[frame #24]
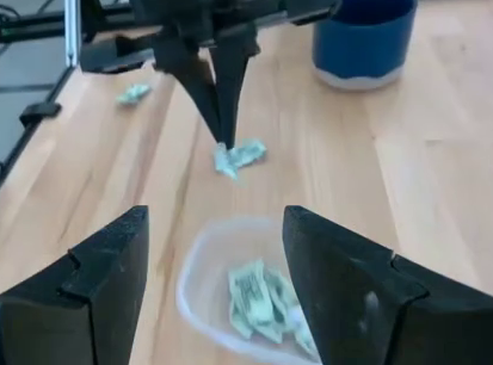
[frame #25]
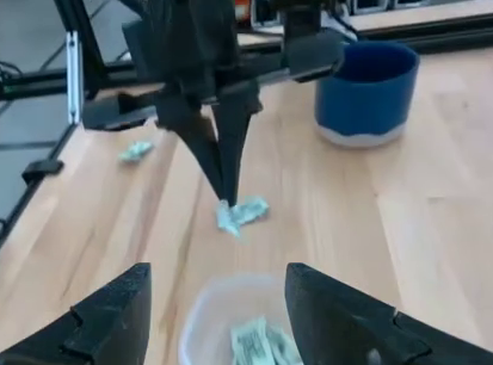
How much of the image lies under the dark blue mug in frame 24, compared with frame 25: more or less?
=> More
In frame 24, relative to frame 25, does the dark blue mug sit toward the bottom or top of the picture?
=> Top
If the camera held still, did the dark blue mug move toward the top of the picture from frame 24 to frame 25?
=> No
